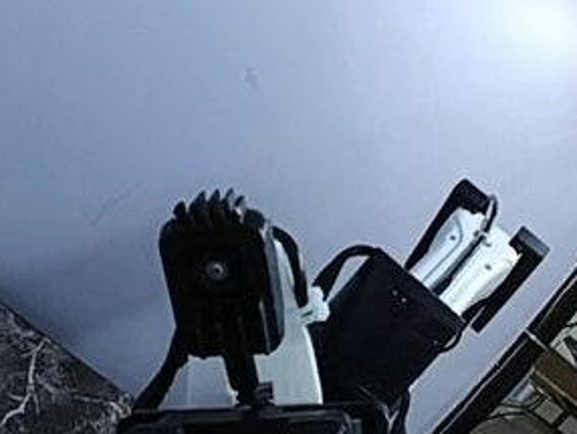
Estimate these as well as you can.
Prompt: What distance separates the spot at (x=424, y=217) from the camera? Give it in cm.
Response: roughly 86.2 cm

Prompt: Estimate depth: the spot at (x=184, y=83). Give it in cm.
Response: roughly 80.8 cm

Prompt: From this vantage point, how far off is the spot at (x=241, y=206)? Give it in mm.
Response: roughly 228 mm

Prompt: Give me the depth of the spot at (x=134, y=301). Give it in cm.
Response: roughly 85.8 cm

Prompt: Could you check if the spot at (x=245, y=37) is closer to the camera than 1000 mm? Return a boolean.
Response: true

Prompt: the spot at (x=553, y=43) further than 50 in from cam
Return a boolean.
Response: false

